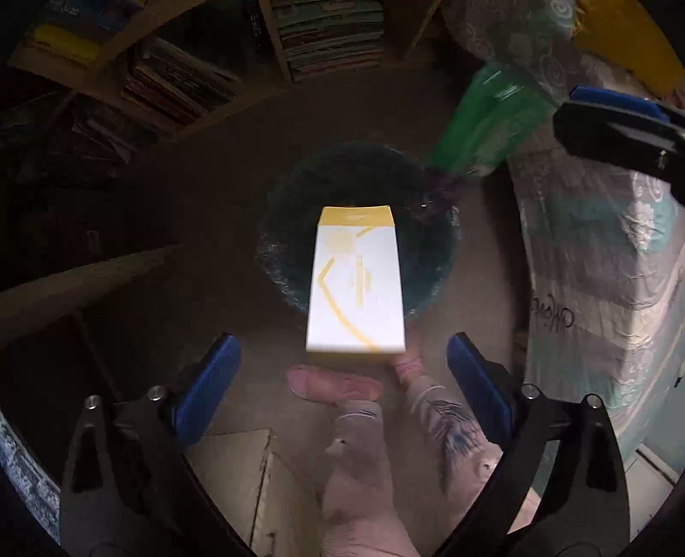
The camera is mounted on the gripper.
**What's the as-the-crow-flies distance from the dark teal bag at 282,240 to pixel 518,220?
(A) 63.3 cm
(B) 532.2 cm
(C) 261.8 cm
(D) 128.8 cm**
(A) 63.3 cm

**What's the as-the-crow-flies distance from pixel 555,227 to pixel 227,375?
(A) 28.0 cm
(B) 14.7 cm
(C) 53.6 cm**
(C) 53.6 cm

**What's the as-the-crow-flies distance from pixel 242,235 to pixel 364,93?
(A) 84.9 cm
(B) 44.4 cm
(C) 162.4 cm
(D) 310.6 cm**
(B) 44.4 cm

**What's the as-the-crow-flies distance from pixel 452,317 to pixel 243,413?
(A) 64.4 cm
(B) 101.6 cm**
(A) 64.4 cm

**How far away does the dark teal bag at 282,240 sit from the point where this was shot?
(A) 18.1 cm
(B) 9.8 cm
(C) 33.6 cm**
(C) 33.6 cm

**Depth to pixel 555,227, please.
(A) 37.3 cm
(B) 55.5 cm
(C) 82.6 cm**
(A) 37.3 cm

